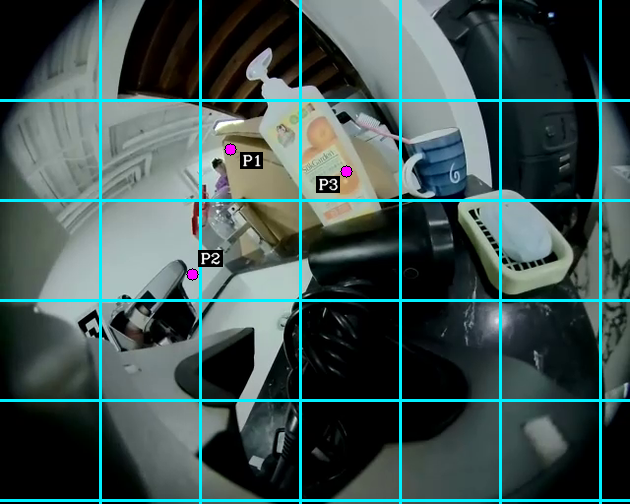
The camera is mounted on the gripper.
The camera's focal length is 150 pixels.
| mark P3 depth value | 179 millimetres |
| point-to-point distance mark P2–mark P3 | 2548 millimetres |
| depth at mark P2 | 1849 millimetres |
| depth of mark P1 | 251 millimetres |
